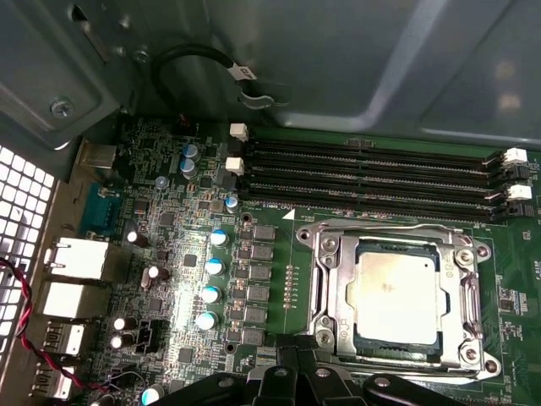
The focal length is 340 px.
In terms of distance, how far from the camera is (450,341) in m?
0.157

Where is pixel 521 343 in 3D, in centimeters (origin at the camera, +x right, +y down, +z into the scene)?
(12.4, 6.7, 16.4)

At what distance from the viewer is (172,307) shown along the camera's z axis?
16.9 centimetres

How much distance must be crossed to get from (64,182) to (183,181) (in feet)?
0.191

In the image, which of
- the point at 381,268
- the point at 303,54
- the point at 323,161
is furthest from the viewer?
the point at 323,161

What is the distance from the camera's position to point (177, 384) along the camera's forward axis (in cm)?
15.9

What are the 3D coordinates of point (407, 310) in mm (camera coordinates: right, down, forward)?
(66, 50, 161)

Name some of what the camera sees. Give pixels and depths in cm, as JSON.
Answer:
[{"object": "cpu cover", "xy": [391, 239], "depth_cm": 17.5}]

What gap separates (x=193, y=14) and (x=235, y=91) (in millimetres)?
48

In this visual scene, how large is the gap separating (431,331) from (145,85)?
0.184 metres

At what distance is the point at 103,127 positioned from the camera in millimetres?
181

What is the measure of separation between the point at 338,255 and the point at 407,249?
1.44 inches

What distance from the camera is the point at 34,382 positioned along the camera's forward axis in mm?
146

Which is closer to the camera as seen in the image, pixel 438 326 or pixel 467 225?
pixel 438 326

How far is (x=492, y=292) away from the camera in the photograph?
17.0 cm

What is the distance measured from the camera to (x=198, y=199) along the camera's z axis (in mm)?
185

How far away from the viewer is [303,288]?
172mm

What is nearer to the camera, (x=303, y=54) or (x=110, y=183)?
(x=303, y=54)
